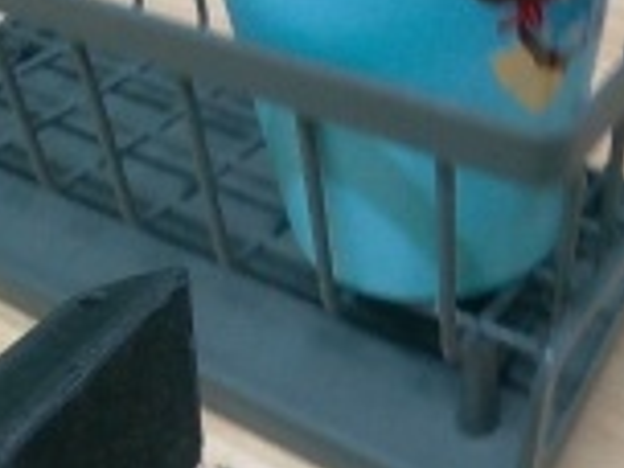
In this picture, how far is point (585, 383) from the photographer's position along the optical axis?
18.3 centimetres

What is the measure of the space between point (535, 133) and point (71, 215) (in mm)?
165

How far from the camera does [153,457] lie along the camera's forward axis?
0.084 meters

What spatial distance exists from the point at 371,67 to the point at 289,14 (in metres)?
0.015

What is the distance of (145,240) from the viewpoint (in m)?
0.243

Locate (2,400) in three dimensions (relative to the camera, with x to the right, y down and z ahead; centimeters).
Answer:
(-2.2, 1.2, 6.9)

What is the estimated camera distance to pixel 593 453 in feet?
0.640

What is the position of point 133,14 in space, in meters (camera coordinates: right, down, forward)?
(-0.029, -0.036, 0.158)

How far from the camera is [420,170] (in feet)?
0.500

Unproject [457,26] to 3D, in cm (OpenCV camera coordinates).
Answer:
(2.2, -3.1, 13.2)

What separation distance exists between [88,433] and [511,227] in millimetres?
106

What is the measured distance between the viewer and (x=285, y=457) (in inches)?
8.14

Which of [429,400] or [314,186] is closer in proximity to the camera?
[314,186]

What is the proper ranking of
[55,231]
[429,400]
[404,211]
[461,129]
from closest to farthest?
1. [461,129]
2. [404,211]
3. [429,400]
4. [55,231]

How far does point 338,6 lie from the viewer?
134 mm

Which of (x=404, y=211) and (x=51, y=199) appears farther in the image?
(x=51, y=199)

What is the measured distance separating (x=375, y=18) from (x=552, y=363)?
61 millimetres

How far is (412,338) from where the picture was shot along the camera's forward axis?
20.2 centimetres

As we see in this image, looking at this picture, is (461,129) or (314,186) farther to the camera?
(314,186)

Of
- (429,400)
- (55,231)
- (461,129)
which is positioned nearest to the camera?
(461,129)

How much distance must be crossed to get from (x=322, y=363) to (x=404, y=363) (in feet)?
0.063

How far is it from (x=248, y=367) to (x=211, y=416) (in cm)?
1.9

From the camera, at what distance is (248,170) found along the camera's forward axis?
0.253m
